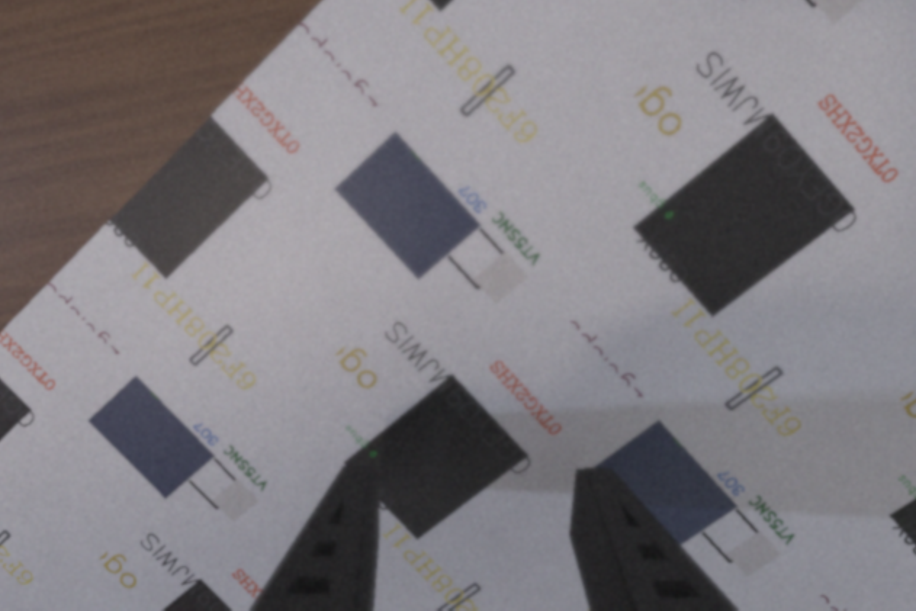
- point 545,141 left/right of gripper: right
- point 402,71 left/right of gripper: left
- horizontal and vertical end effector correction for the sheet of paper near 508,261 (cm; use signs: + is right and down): +0.6, -3.8
